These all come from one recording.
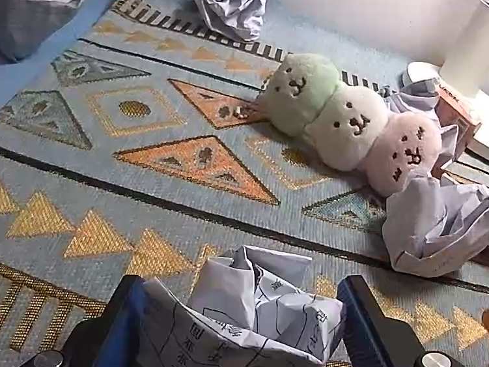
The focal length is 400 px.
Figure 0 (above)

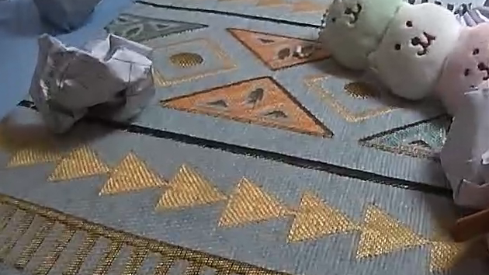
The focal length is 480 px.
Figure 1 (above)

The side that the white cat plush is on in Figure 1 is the right.
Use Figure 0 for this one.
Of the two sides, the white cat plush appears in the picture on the right.
